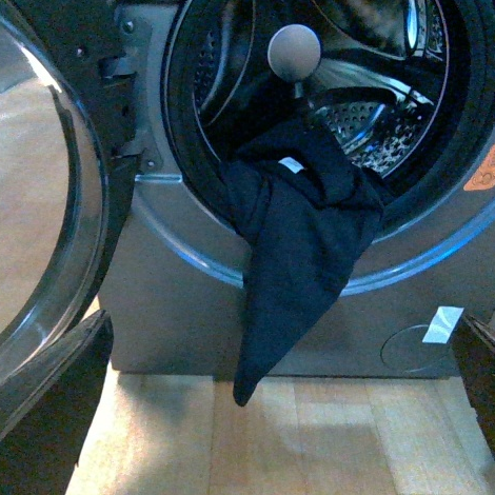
what's the in-plane offset to the washing machine @ (63, 90) from the tool tip's line
[cm] Reply in plain English. 14.1 centimetres to the left and 1.4 centimetres up in the gripper's own frame.
How far should the end effector advance along its axis to be level with the washing machine @ (63, 90), in cm? Reply in plain English. 25.0 centimetres forward.
